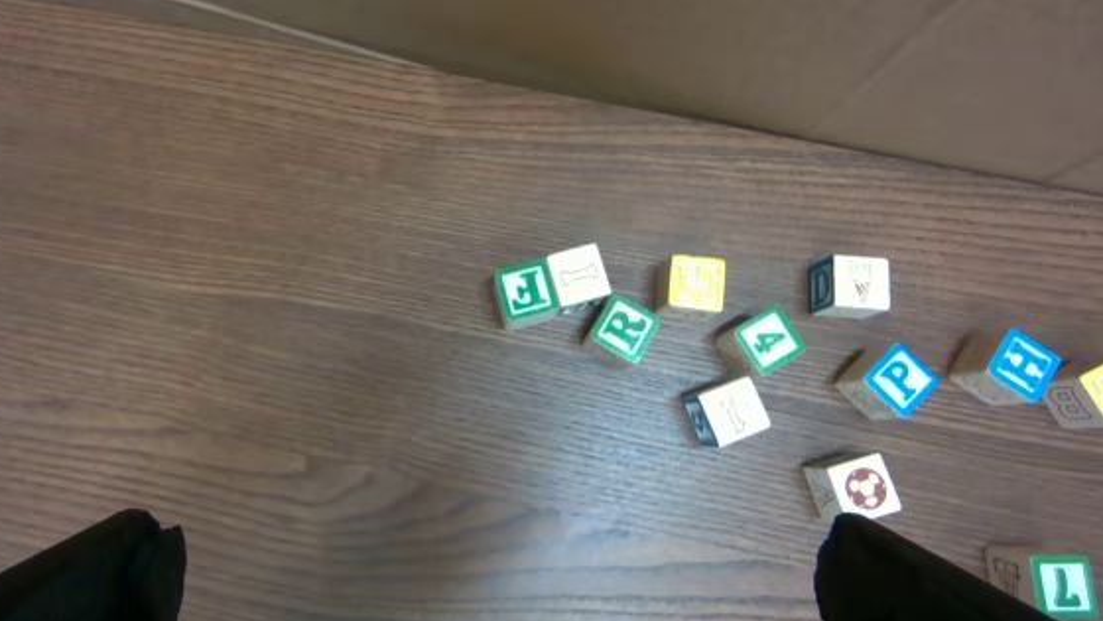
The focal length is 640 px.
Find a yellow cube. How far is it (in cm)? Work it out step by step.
Position in the image: (692, 275)
Edge pixels: (660, 283), (723, 283)
Apparent span = 723 − 660 = 63 px
True span ≈ 3.5 cm
Distance from the camera = focal length × true span / apparent span = 640 × 3.5 / 63 = 35.6 cm
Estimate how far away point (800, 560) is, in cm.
35.6
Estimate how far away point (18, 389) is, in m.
0.38
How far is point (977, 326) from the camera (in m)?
0.38
